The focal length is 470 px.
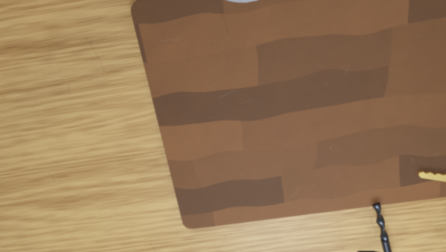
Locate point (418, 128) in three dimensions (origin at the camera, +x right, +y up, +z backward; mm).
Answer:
(152, -2, -366)

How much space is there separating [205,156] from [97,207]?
106 millimetres

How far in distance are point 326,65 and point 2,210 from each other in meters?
0.29

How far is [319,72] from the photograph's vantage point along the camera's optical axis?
343 mm

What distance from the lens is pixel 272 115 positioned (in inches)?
14.18

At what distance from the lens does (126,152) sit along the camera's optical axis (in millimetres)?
379

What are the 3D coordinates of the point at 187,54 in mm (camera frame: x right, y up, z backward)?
(-26, 51, -336)

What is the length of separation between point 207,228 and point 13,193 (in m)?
0.17

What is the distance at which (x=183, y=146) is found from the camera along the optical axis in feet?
1.22

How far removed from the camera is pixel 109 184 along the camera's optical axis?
1.290 feet

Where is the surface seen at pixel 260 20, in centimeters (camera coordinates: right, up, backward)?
(2.6, 7.4, -32.5)

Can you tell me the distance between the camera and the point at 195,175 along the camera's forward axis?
1.268 feet

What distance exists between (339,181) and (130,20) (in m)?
0.21

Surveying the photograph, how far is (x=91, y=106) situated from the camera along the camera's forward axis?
1.178ft

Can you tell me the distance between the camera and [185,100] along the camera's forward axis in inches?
13.94

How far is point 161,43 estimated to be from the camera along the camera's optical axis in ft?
1.09
